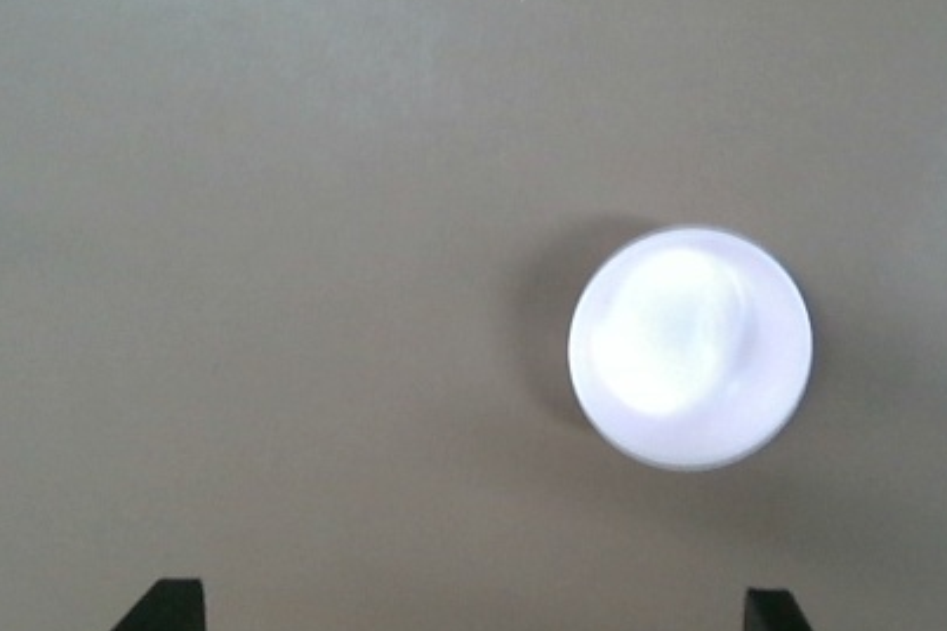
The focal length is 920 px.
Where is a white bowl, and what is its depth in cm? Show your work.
Pixel: (691, 342)
Endpoints: (568, 349), (811, 349)
Size in the image = 811 - 568 = 243 px
True size ~ 12.5 cm
Depth = focal length * true size / size in the image = 920 * 12.5 / 243 = 47.3 cm
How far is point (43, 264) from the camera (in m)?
0.49
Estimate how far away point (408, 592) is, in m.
0.52
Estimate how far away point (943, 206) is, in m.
0.48
